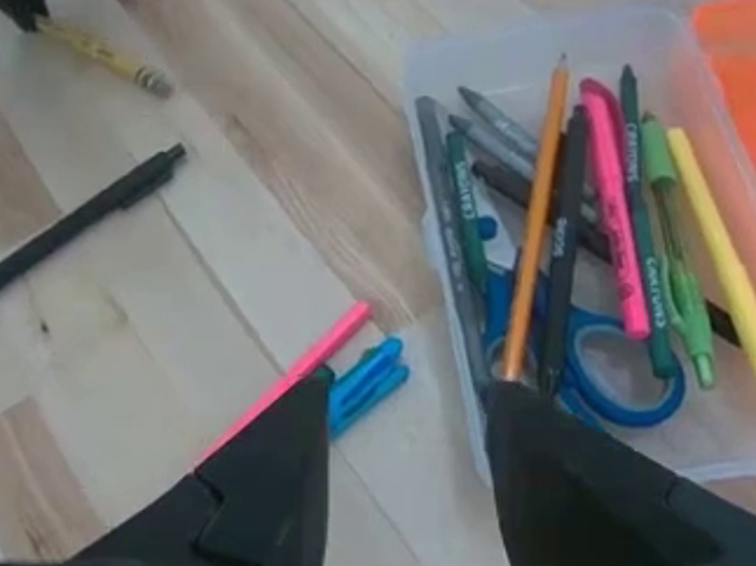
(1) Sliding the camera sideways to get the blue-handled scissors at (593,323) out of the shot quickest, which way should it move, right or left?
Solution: Left
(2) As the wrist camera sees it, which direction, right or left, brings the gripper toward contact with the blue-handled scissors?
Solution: Right
